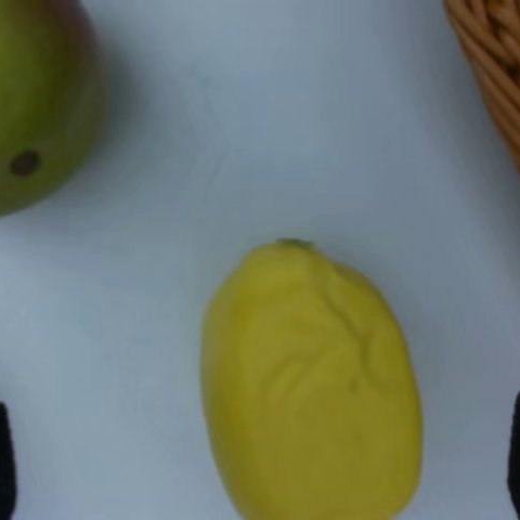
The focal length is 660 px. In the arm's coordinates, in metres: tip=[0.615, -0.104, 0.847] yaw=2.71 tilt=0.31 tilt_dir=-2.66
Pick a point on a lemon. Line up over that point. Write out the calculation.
Lemon: at (313, 406)
Spot straight below the gripper: (181, 301)
Offset right in the image ≈ 0.028 m
Offset up in the image ≈ -0.017 m
Image right, in the arm's axes = (cos(yaw), sin(yaw)) = (cos(2.71), sin(2.71)) = (-0.908, 0.418)
Image up, in the arm's axes = (-sin(yaw), cos(yaw)) = (-0.418, -0.908)
Move = offset right × image right + offset up × image up = 0.028 × (-0.908, 0.418) + (-0.017) × (-0.418, -0.908) = (-0.018, 0.027) m
Goal = tip + move = (0.615, -0.104) + (-0.018, 0.027) = (0.597, -0.077) m
Length of the move = √((-0.018)² + 0.027²) = 0.032 m
Lined up before the move (within 0.02 m)? 0.032 ≥ 0.02, so no
